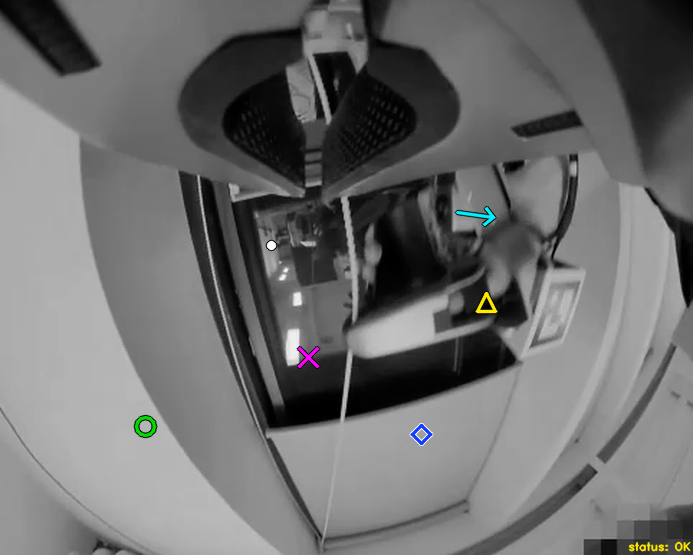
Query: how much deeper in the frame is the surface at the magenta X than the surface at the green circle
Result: 32.9 cm
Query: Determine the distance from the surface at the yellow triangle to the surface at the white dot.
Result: 40.0 cm
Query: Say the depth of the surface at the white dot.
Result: 43.9 cm
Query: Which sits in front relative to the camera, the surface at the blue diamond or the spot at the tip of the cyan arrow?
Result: the spot at the tip of the cyan arrow
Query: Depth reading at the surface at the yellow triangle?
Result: 14.7 cm
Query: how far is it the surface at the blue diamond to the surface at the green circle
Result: 63.5 cm
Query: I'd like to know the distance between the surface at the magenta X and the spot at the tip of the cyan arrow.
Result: 46.4 cm
